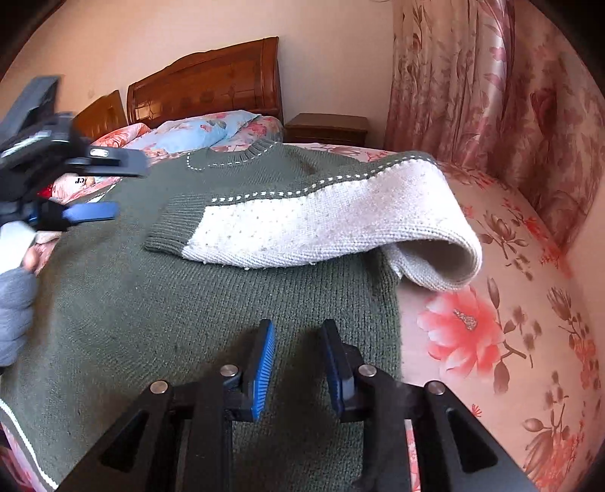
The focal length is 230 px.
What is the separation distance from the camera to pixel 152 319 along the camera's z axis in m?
0.134

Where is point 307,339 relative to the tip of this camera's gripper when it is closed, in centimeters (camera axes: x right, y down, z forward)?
(0.4, 0.5, -0.6)

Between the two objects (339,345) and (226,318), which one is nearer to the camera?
(339,345)

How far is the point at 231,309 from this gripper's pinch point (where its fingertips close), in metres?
0.044

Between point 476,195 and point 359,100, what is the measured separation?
1.402 meters

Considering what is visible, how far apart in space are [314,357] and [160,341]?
0.096 m

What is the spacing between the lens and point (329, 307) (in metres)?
0.135

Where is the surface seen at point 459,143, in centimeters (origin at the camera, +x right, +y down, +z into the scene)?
(29.1, -21.6, 30.2)

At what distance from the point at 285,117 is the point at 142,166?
1660mm

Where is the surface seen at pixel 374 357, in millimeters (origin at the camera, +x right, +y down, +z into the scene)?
(41, 49, 112)

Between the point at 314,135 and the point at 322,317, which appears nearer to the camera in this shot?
the point at 322,317

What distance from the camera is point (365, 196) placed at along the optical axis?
0.170 metres

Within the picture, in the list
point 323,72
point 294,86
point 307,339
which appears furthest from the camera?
point 294,86

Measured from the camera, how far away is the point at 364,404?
64 mm

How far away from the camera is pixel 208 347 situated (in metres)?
0.122

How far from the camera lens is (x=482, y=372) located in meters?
0.103

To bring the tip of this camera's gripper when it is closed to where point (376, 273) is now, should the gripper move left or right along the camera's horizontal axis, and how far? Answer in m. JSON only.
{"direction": "right", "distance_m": 0.049}

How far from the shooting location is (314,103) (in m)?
1.324

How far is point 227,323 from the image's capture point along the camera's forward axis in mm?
132

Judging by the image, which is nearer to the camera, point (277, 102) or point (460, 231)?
point (460, 231)

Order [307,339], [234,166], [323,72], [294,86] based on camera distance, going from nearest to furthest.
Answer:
[307,339]
[234,166]
[323,72]
[294,86]

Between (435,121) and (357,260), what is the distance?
2.000ft

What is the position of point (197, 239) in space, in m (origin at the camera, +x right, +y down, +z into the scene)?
(-0.079, -0.019, 0.173)

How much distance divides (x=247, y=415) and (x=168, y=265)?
144 millimetres

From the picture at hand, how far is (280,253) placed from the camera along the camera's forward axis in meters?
0.152

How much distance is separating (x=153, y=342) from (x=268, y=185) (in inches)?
6.64

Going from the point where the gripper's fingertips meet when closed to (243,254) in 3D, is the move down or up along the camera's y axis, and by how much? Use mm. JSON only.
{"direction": "up", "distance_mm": 43}
